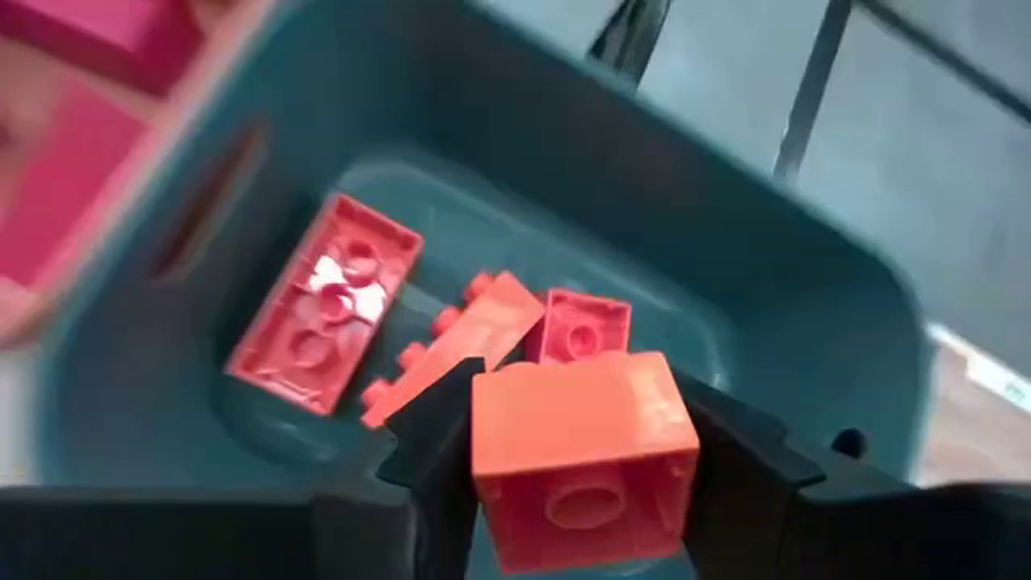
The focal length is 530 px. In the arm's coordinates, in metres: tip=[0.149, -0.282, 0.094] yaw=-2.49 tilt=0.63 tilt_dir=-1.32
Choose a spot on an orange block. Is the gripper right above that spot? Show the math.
Orange block: pixel (583, 451)
Where the gripper would land: (574, 383)
Error right in the image ~ -0.012 m
Error up in the image ~ -0.011 m
Image right, in the arm's axes = (cos(yaw), sin(yaw)) = (cos(-2.49), sin(-2.49)) = (-0.795, -0.606)
Image up, in the arm's axes = (-sin(yaw), cos(yaw)) = (0.606, -0.795)
Move = error right * image right + error up * image up = -0.012 * (-0.795, -0.606) + (-0.011) * (0.606, -0.795) = (0.003, 0.016) m
Goal = tip + move = (0.149, -0.282) + (0.003, 0.016) = (0.152, -0.266) m
Length of the move = sqrt(0.003**2 + 0.016**2) = 0.016 m
Lined up (within 0.02 m)? 0.016 < 0.02, so yes
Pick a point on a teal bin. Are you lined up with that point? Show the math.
Teal bin: pixel (774, 276)
Where the gripper would land: (574, 383)
Error right in the image ~ 0.112 m
Error up in the image ~ 0.046 m
Image right, in the arm's axes = (cos(yaw), sin(yaw)) = (cos(-2.49), sin(-2.49)) = (-0.795, -0.606)
Image up, in the arm's axes = (-sin(yaw), cos(yaw)) = (0.606, -0.795)
Move = error right * image right + error up * image up = 0.112 * (-0.795, -0.606) + 0.046 * (0.606, -0.795) = (-0.061, -0.104) m
Goal = tip + move = (0.149, -0.282) + (-0.061, -0.104) = (0.088, -0.386) m
Length of the move = sqrt((-0.061)**2 + (-0.104)**2) = 0.121 m
Lined up (within 0.02 m)? 0.121 >= 0.02, so no
